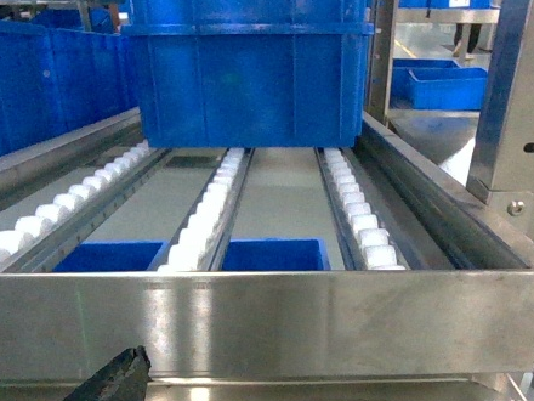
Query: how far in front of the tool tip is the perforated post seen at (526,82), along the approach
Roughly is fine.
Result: That'd be 11 in.
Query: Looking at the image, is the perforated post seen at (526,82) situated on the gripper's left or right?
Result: I'm going with right.
